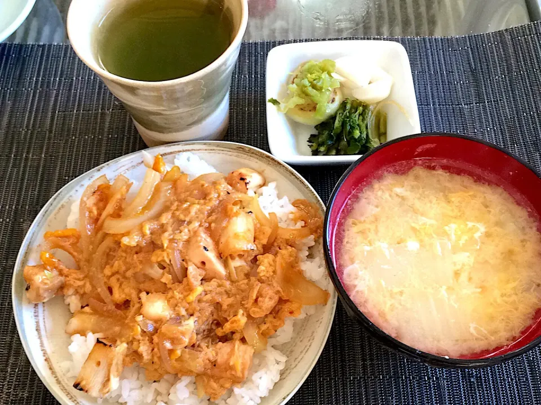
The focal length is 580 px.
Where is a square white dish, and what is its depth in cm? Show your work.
Location: (298, 133)
Edge pixels: (266, 115), (411, 73)
Size in the image = √((411 - 266)² + (115 - 73)²) = 151 px
Real size ≈ 9.9 cm
Depth = focal length · real size / size in the image = 580 · 9.9 / 151 = 38.0 cm
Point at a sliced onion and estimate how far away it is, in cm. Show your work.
Location: (85, 212)
Edge pixels: (83, 253), (100, 175)
Size in the image = √((100 - 83)² + (253 - 175)²) = 80 px
Real size ≈ 4.4 cm
Depth = focal length · real size / size in the image = 580 · 4.4 / 80 = 31.9 cm
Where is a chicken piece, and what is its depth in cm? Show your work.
Location: (93, 324)
Edge pixels: (68, 322), (122, 327)
Size in the image = √((122 - 68)² + (327 - 322)²) = 54 px
Real size ≈ 2.9 cm
Depth = focal length · real size / size in the image = 580 · 2.9 / 54 = 31.1 cm
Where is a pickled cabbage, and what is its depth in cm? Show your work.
Location: (310, 86)
Edge pixels: (280, 111), (335, 66)
Size in the image = √((335 - 280)² + (111 - 66)²) = 71 px
Real size ≈ 4.5 cm
Depth = focal length · real size / size in the image = 580 · 4.5 / 71 = 36.8 cm
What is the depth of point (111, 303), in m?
0.311
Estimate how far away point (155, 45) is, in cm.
32.9
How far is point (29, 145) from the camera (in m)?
0.394
